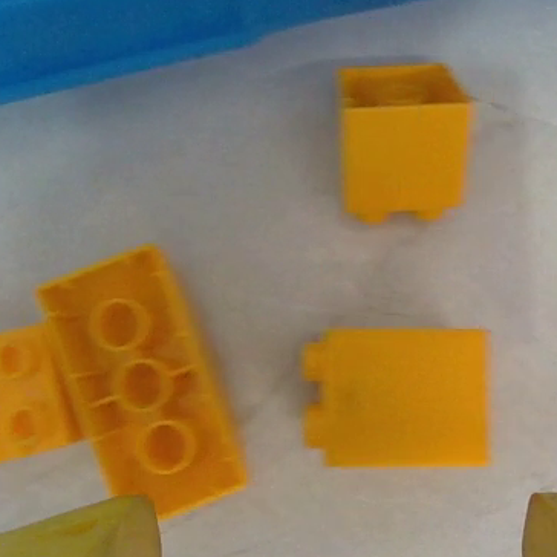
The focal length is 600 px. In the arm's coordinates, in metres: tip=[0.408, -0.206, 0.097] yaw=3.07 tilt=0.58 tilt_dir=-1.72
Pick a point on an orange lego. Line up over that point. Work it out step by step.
Orange lego: pixel (403, 390)
Spot straight below the gripper: (329, 478)
Gap right in the picture ~ 0.017 m
Gap up in the picture ~ 0.020 m
Picture right, in the arm's axes = (cos(yaw), sin(yaw)) = (cos(3.07), sin(3.07)) = (-0.997, 0.072)
Picture up, in the arm's axes = (-sin(yaw), cos(yaw)) = (-0.072, -0.997)
Move = gap right * picture right + gap up * picture up = 0.017 * (-0.997, 0.072) + 0.020 * (-0.072, -0.997) = (-0.018, -0.019) m
Target = tip + move = (0.408, -0.206) + (-0.018, -0.019) = (0.390, -0.225) m
Length of the move = sqrt((-0.018)**2 + (-0.019)**2) = 0.026 m
Lined up before moving (within 0.02 m)? 0.026 >= 0.02, so no
